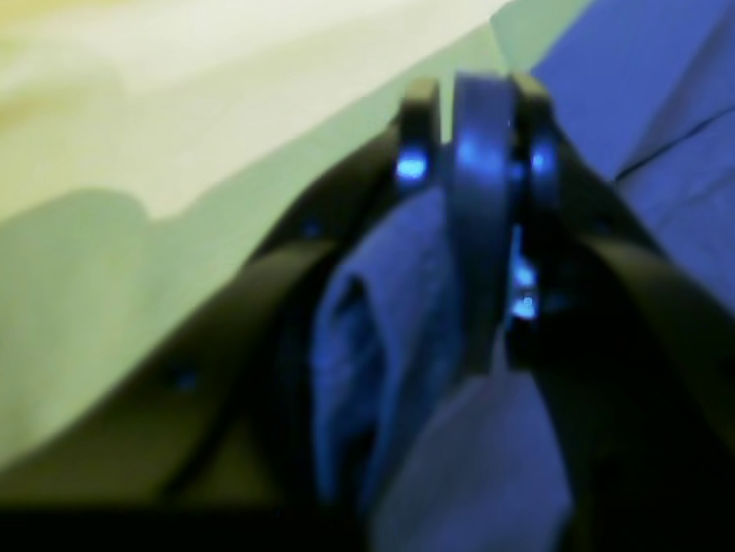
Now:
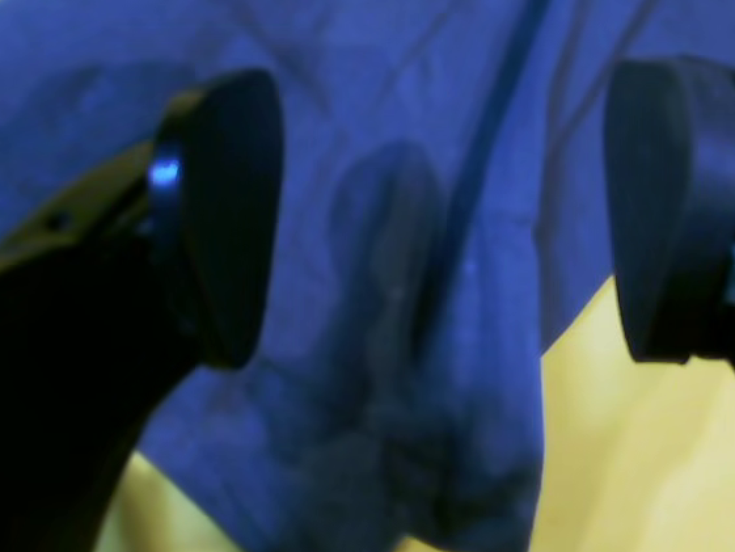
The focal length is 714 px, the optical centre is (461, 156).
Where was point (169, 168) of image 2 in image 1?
moved
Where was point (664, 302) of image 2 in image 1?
on the gripper
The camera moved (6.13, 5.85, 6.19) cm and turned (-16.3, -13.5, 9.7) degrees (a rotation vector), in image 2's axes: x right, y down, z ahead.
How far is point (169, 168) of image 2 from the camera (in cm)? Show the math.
Same point in image 1: it moved, so can't triangulate
Depth by eye ≈ 8.1 cm
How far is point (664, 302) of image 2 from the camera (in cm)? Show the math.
Same point in image 1: it moves with the camera, so can't triangulate
Depth by eye ≈ 8.7 cm
